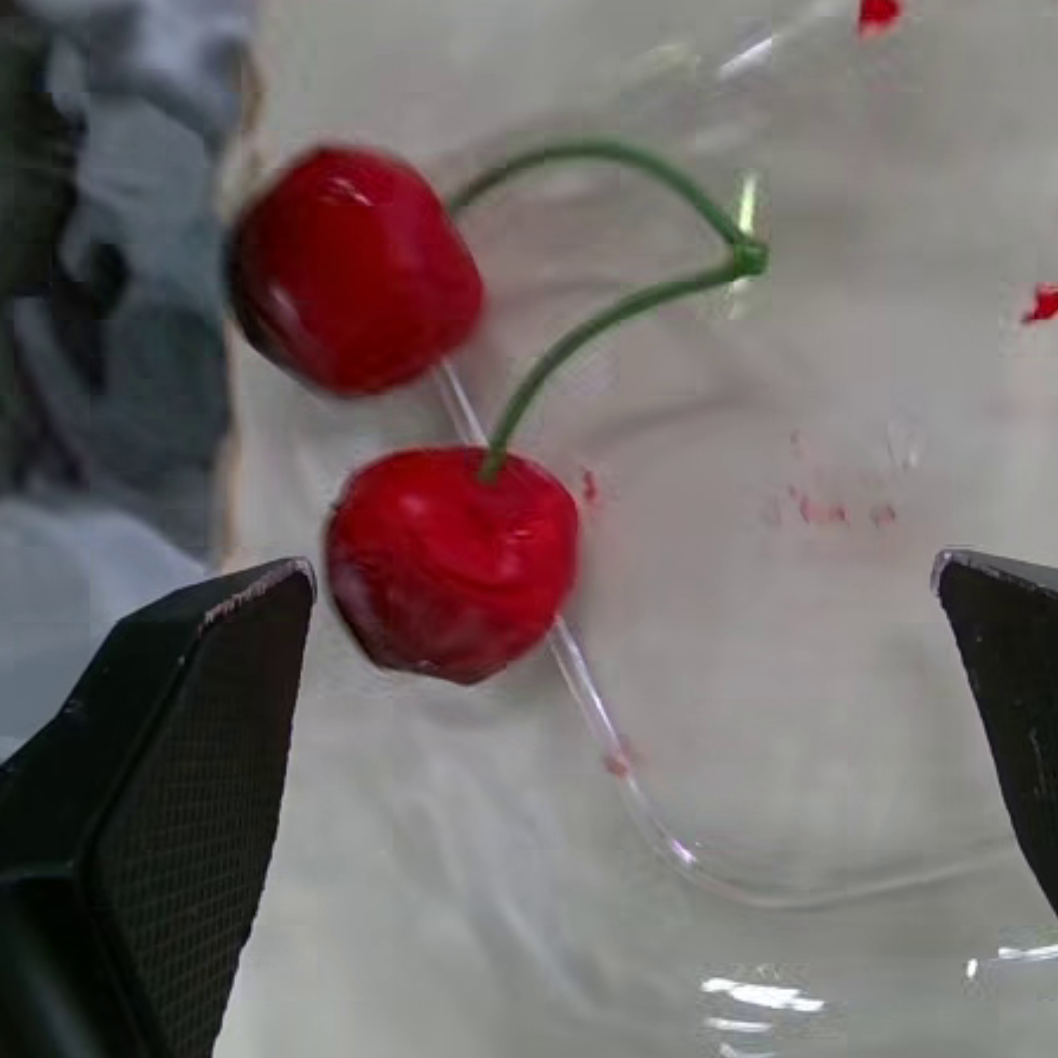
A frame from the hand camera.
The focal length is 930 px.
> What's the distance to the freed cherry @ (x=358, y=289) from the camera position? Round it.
4 in or so.
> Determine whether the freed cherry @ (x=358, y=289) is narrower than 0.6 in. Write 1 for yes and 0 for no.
0
